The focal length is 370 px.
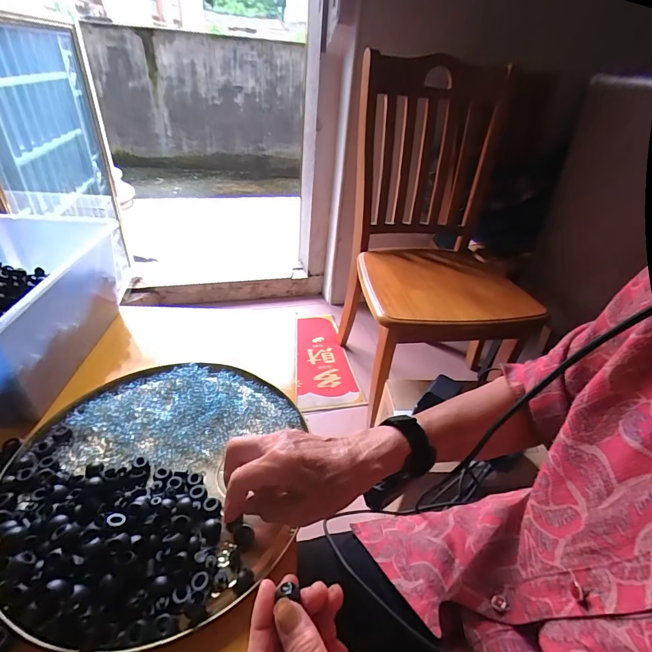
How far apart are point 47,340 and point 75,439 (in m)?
0.123

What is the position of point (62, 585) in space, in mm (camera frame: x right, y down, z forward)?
(-199, 196, 276)

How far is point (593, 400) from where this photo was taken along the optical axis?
275 mm

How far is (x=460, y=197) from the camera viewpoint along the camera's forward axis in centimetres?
118.8

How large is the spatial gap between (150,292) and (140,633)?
1.377 meters

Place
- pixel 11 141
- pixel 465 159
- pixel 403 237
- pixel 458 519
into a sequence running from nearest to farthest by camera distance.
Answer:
pixel 458 519 → pixel 11 141 → pixel 465 159 → pixel 403 237

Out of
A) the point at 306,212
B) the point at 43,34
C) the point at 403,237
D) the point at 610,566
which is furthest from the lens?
the point at 306,212

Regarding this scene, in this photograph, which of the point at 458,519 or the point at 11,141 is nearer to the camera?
the point at 458,519

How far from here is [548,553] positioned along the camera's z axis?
283mm

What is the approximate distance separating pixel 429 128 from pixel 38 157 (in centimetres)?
98.6

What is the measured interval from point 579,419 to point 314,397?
3.026 ft

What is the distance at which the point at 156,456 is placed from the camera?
38.4 cm

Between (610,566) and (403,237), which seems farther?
(403,237)

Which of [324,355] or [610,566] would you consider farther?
[324,355]

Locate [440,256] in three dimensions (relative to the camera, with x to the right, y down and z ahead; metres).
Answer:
(0.342, -0.209, 1.096)

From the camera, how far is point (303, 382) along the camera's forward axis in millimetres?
1210

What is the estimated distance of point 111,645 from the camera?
261 mm

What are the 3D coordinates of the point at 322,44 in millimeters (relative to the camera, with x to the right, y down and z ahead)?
(-10, -791, 1029)

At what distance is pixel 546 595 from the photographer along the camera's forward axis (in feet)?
0.896

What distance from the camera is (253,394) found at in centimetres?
46.2

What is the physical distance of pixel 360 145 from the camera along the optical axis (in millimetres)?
1059

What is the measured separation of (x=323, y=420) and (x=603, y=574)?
887mm

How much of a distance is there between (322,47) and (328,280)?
2.680 ft
